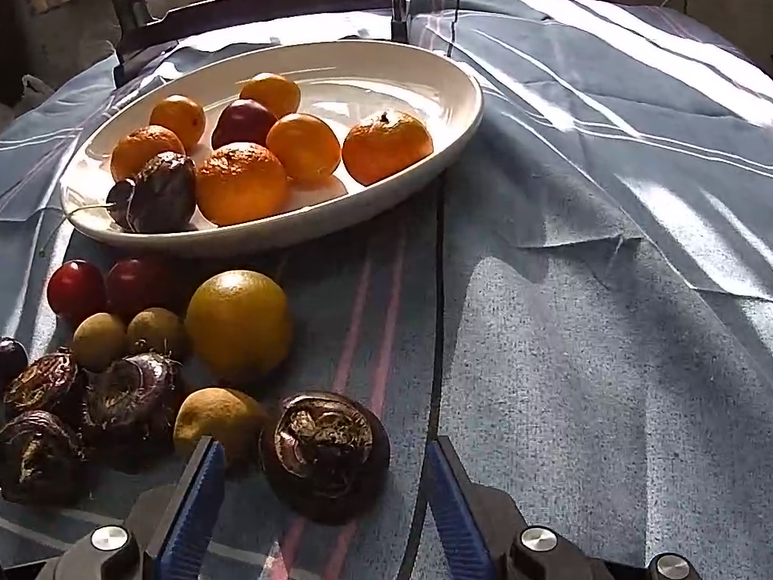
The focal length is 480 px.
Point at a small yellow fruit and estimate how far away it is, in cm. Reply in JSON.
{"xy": [218, 413], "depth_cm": 13.7}
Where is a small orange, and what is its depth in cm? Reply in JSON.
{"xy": [239, 182], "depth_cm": 20.5}
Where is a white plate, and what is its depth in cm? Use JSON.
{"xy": [352, 80], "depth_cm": 32.0}
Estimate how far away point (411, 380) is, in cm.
16.3
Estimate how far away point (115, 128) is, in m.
0.304
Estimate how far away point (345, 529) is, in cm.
13.0
